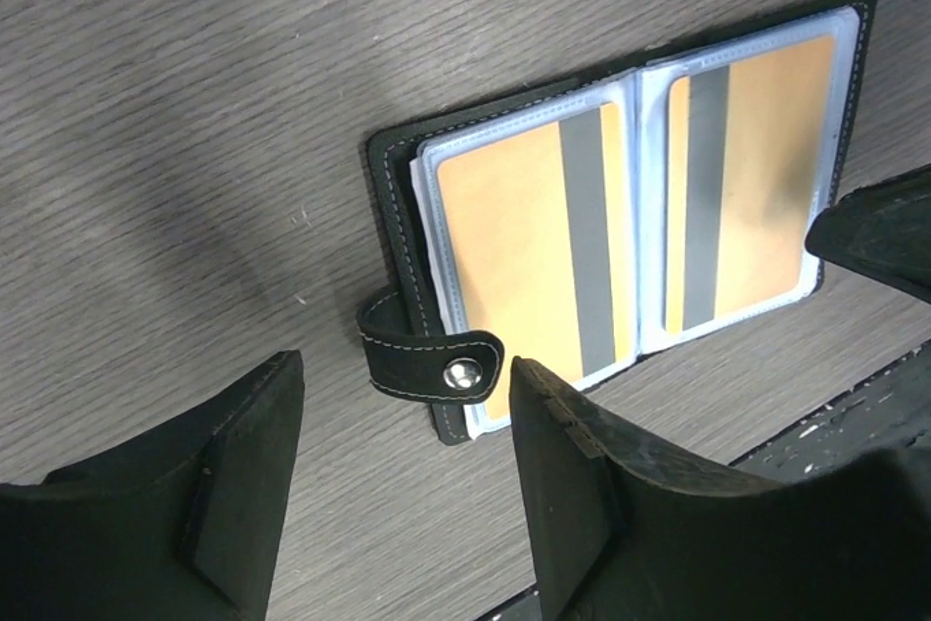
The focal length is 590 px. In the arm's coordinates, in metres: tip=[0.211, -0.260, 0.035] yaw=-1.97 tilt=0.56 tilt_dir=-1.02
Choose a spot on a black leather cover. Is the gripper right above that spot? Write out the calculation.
Black leather cover: pixel (395, 330)
Going straight down, the gripper lands at: (401, 366)
Error right in the picture ≈ 0.005 m
Error up in the picture ≈ 0.002 m
Picture right, in the arm's axes = (cos(yaw), sin(yaw)) = (cos(-1.97), sin(-1.97)) = (-0.389, -0.921)
Picture up, in the arm's axes = (-sin(yaw), cos(yaw)) = (0.921, -0.389)
Move = error right · picture right + error up · picture up = 0.005 · (-0.389, -0.921) + 0.002 · (0.921, -0.389) = (0.000, -0.005) m
Goal = tip + move = (0.211, -0.260) + (0.000, -0.005) = (0.211, -0.265) m
Length of the move = √(0.000² + (-0.005)²) = 0.005 m
Lined up (within 0.02 m)? 0.005 < 0.02, so yes
